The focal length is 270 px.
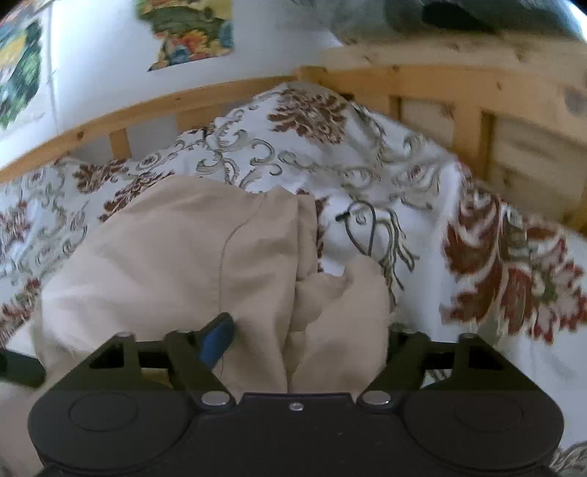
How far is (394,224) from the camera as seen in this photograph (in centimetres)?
19.7

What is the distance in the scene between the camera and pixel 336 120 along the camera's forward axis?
1.502ft

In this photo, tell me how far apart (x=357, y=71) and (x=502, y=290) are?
0.511 meters

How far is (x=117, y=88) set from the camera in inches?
20.70

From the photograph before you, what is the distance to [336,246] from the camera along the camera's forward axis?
0.726 feet

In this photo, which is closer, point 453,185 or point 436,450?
point 436,450

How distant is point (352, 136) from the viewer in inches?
17.07

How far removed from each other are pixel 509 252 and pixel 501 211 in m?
0.034

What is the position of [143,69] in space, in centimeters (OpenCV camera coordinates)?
(-41.4, -49.3, 52.7)

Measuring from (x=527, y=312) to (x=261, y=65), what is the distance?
0.791 m

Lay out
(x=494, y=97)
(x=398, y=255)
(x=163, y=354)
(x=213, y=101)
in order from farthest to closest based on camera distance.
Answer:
(x=213, y=101) > (x=494, y=97) > (x=398, y=255) > (x=163, y=354)

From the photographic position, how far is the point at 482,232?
5.67 inches

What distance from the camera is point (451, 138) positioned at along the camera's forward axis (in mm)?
312

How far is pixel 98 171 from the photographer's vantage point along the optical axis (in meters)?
0.535

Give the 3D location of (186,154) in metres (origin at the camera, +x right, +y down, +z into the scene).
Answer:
(-0.218, -0.194, 0.484)

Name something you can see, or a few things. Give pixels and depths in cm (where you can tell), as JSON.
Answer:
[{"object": "white floral bedspread", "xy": [403, 183]}, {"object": "white wall carried colourful pictures", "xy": [191, 33], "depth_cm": 51.8}, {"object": "thin dark cord", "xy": [361, 230]}, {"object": "beige garment", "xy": [176, 257]}]

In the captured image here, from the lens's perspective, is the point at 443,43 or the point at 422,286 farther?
the point at 443,43

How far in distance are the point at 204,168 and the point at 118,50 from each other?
20.20 inches
